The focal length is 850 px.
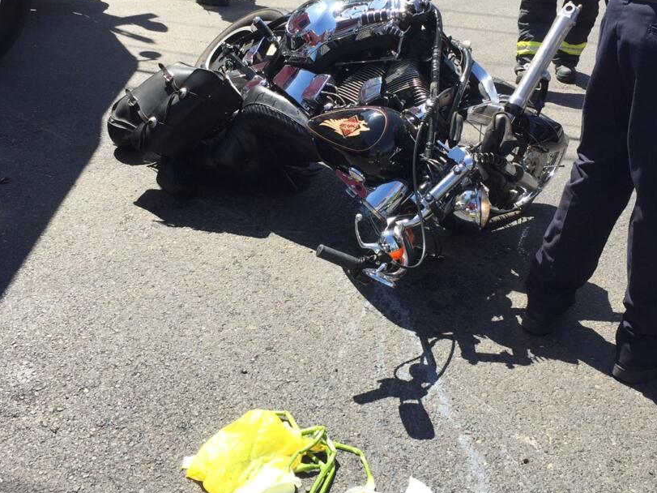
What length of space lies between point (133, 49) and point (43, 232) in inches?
116

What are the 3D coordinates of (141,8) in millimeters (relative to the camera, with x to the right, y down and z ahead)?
(-1733, -2201, 7792)

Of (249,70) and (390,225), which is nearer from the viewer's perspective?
(390,225)

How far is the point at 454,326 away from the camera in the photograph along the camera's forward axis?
356cm

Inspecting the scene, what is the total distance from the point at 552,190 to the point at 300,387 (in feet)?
7.42

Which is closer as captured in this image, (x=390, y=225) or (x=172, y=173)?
(x=390, y=225)

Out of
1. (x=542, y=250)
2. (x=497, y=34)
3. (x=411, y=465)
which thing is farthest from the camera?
(x=497, y=34)

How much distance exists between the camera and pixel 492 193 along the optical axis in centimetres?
385

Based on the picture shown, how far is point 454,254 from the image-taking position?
4.09 m

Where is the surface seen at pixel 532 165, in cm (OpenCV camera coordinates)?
(97, -38, 399)

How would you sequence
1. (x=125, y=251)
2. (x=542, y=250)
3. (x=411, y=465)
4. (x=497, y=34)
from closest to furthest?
(x=411, y=465) → (x=542, y=250) → (x=125, y=251) → (x=497, y=34)

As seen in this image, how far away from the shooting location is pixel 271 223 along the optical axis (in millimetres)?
4324

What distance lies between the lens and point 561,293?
135 inches

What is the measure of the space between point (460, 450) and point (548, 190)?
2269 mm

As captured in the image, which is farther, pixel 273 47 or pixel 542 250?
pixel 273 47

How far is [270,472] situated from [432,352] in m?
0.95

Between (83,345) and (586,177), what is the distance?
2.04 metres

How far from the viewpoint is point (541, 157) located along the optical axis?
3.97m

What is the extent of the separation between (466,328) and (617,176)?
35.1 inches

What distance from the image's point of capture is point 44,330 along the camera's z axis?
135 inches

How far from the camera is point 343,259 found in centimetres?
332

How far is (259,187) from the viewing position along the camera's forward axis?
463cm

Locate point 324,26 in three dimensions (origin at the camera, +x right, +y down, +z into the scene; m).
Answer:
(-0.02, -1.07, 4.10)
